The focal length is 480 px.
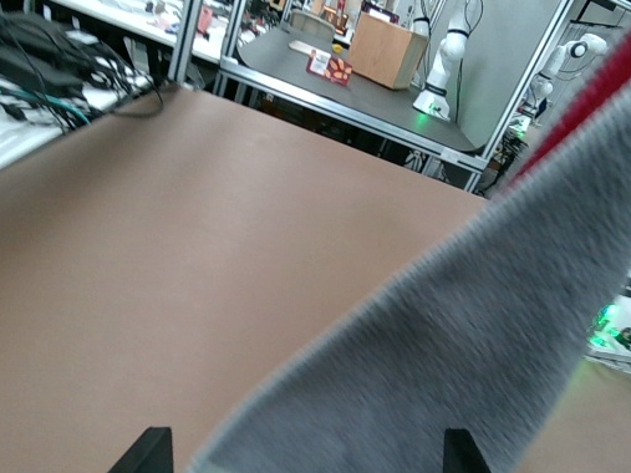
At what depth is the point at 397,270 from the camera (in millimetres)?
872

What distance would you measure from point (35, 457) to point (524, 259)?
0.397m

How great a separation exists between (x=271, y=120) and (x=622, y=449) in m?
1.181

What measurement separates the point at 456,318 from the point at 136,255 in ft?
1.854

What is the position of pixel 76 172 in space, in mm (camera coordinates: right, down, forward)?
(-376, -100, 781)

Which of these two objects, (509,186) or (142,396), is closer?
(509,186)

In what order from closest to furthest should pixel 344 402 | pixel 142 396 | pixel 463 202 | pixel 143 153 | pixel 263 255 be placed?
1. pixel 344 402
2. pixel 142 396
3. pixel 263 255
4. pixel 143 153
5. pixel 463 202

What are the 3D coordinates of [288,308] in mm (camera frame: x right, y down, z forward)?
(-37, 98, 657)

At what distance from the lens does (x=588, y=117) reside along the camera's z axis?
0.490 feet

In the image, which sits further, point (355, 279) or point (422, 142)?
point (422, 142)

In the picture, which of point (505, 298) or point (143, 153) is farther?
point (143, 153)

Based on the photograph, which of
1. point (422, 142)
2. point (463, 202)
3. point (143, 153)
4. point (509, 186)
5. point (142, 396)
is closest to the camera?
point (509, 186)

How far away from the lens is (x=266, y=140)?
4.170 ft

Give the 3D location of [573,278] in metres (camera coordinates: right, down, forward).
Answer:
(0.079, 0.013, 0.143)

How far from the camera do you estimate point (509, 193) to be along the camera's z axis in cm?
14.2

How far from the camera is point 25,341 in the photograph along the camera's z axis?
46.5 cm

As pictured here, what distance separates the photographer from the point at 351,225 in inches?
38.43

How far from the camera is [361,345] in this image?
0.159 m

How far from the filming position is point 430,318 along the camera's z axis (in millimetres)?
154

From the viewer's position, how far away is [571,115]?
0.157 metres

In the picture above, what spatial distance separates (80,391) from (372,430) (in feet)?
1.193

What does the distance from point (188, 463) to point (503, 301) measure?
0.353 metres

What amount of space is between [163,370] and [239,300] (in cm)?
16.2
